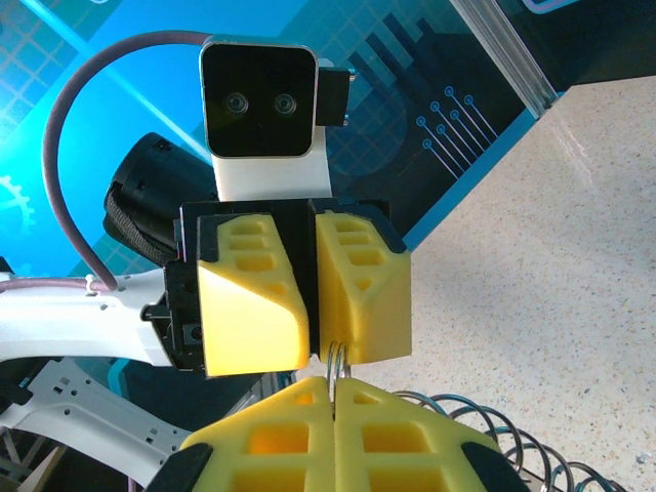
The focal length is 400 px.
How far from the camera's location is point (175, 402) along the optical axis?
30.88 inches

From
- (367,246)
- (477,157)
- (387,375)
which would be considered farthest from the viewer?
(477,157)

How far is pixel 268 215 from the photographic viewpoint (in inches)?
5.69

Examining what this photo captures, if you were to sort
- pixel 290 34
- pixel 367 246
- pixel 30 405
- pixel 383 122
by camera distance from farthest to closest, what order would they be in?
1. pixel 383 122
2. pixel 290 34
3. pixel 30 405
4. pixel 367 246

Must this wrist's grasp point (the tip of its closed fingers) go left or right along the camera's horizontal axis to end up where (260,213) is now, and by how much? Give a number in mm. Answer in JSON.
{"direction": "left", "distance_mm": 28}

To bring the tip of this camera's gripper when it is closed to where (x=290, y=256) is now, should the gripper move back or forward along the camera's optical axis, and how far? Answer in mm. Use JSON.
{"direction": "forward", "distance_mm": 76}

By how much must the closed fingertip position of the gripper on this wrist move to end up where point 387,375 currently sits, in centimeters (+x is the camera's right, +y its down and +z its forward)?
(7.8, 13.6, 45.3)

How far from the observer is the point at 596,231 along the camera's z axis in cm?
45.0

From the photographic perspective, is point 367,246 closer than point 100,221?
Yes

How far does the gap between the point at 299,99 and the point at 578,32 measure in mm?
640

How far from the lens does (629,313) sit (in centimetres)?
36.2

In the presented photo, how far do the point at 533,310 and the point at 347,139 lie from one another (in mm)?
430

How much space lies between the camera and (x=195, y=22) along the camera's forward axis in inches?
24.32

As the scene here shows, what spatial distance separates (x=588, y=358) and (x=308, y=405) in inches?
15.01

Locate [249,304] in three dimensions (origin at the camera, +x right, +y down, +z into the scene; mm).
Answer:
(-20, 14, 101)

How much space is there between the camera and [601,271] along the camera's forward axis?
0.41 meters

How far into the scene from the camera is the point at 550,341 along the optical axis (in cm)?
40.2

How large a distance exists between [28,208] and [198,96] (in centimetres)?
32.9

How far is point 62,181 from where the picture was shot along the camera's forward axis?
2.098ft

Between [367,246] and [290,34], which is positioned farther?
[290,34]

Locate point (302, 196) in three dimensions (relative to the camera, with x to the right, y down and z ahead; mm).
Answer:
(-12, -23, 175)

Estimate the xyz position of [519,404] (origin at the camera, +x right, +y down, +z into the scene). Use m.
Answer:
(0.182, 0.148, 0.383)

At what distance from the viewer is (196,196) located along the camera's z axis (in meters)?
0.23

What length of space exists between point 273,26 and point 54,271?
549 mm

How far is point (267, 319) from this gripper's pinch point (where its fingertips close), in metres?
0.03

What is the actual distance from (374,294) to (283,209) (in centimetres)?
7.5
